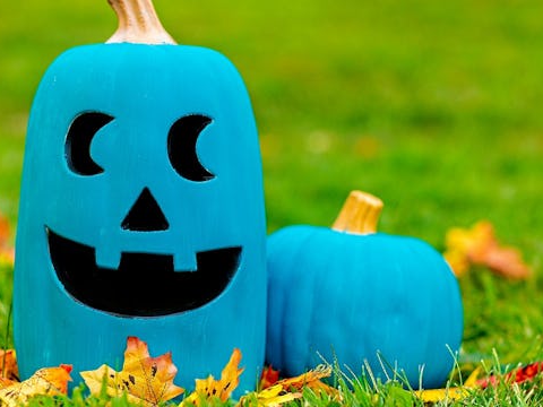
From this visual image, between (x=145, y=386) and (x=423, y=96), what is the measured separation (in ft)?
22.1

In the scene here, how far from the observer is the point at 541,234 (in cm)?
450

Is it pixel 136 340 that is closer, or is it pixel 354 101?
pixel 136 340

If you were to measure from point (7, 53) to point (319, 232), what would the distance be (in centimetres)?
787

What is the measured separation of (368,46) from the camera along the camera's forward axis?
9.92 metres

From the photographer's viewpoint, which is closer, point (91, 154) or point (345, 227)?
point (91, 154)

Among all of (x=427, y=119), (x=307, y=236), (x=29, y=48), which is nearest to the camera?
(x=307, y=236)

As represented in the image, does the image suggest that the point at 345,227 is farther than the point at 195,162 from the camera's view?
Yes

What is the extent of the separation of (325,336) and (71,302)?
0.64 meters

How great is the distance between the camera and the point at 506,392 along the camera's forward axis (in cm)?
216

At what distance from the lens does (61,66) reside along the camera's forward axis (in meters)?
2.24

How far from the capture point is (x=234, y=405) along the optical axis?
6.88 feet

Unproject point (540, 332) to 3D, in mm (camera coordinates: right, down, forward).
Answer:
(866, 417, 3055)

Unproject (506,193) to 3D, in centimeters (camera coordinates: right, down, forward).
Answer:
(135, -6, 546)

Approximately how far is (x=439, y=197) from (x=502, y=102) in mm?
3266

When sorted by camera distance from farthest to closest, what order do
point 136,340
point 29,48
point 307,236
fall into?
1. point 29,48
2. point 307,236
3. point 136,340

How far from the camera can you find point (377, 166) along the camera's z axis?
609cm

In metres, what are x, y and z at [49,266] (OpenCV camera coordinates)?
(-0.51, 0.14, 2.17)

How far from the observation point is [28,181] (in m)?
2.23

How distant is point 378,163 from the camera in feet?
20.3

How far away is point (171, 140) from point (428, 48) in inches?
319

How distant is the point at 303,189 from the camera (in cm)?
546

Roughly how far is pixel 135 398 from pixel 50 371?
216 mm
